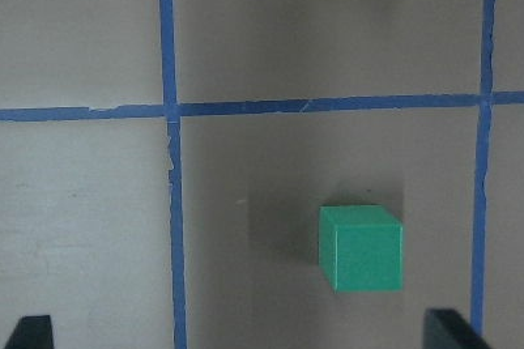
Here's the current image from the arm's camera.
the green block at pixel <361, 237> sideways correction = Right: 10.9 cm.
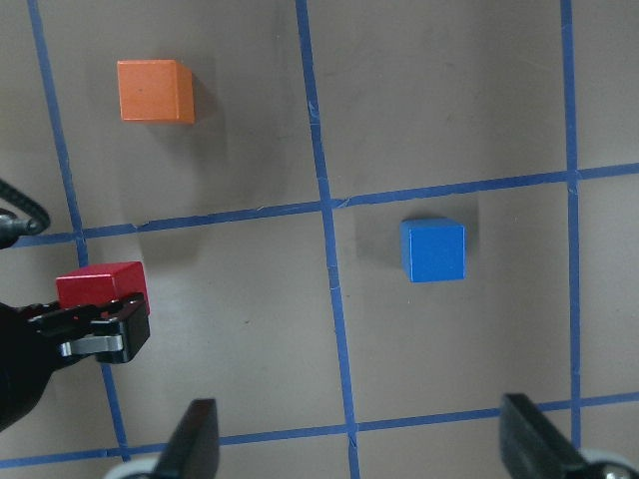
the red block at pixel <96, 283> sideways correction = Left: 18.8 cm.
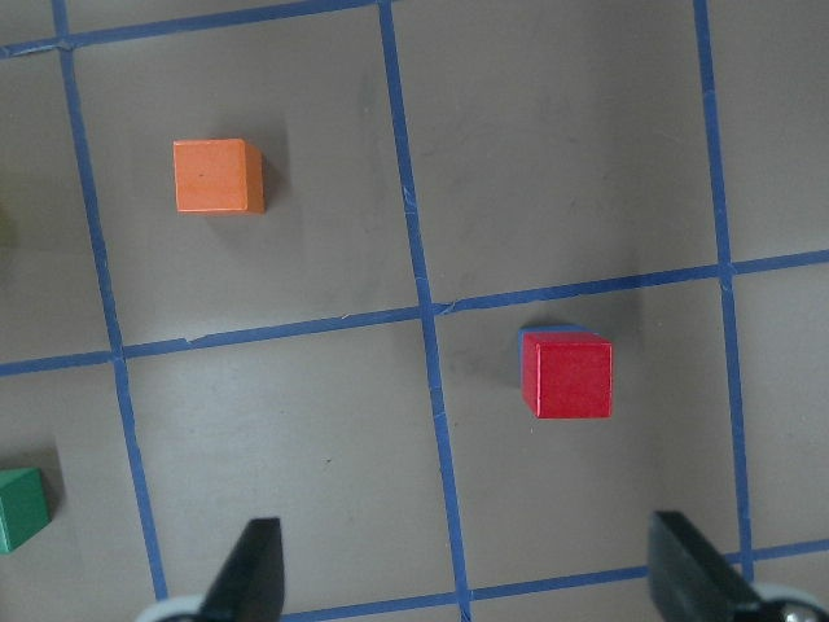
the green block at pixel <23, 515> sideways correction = Left: 31.4 cm.
